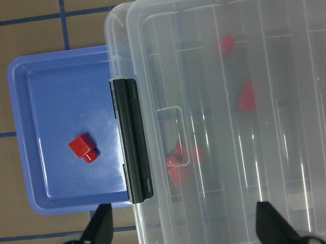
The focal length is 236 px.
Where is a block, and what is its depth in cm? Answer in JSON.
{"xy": [82, 147], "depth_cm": 47.7}
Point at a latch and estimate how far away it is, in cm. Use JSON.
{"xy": [131, 143], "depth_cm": 32.5}
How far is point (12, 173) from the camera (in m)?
0.513
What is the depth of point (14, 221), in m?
0.522
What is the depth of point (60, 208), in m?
0.495
